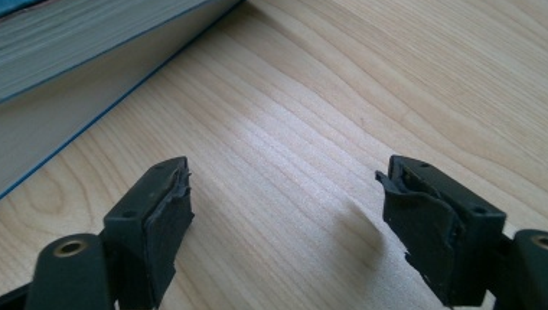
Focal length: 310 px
Determine the distance from the spot at x=326, y=69 to the spot at x=511, y=82. (Unit: inches) Use a full sentence.
The segment joining the spot at x=326, y=69 and the spot at x=511, y=82 has a length of 3.5 inches.
camera to the spot at x=426, y=139 distance pls
(Unit: inches) Use a full sentence.
The distance between the lens and the spot at x=426, y=139 is 5.2 inches.
Not the pixel distance, the real one: how far is the spot at x=482, y=87 from the spot at x=372, y=64? (Unit: inches) Use a full sentence.
The real-world distance between the spot at x=482, y=87 and the spot at x=372, y=64 is approximately 2.1 inches.
Would you say the spot at x=326, y=69 lies more than 2.3 inches from where the camera is?
yes
